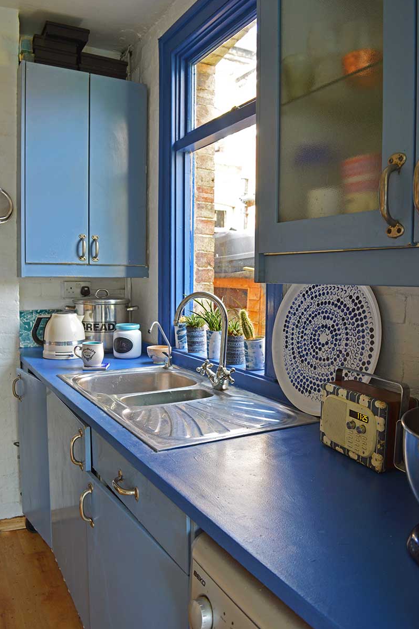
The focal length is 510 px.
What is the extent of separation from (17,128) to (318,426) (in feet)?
6.79

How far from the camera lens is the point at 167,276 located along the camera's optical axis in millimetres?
2528

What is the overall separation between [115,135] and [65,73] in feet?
1.16

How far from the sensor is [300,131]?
3.63ft

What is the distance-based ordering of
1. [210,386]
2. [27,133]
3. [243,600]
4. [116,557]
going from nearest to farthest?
[243,600]
[116,557]
[210,386]
[27,133]

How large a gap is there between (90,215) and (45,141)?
394mm

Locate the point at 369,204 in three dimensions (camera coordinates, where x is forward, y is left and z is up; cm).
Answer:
(91, -29, 20)

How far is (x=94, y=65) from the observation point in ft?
8.56

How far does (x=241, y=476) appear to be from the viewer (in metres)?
1.06

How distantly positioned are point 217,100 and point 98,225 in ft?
2.70

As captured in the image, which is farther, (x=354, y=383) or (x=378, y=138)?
(x=354, y=383)

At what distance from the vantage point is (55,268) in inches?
97.6

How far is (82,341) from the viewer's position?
2499 millimetres

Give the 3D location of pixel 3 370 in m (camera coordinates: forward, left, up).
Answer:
(2.58, 1.03, -0.28)

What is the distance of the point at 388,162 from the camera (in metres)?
0.86

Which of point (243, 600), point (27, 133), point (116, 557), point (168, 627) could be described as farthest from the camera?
point (27, 133)

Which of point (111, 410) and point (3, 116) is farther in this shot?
point (3, 116)

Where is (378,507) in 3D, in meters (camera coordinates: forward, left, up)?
(0.93, -0.31, -0.35)

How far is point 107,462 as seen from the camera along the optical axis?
1.45 metres

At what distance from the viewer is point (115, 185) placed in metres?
2.60

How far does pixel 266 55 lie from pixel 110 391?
56.1 inches

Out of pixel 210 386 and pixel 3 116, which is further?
pixel 3 116

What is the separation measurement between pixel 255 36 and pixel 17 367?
188 centimetres
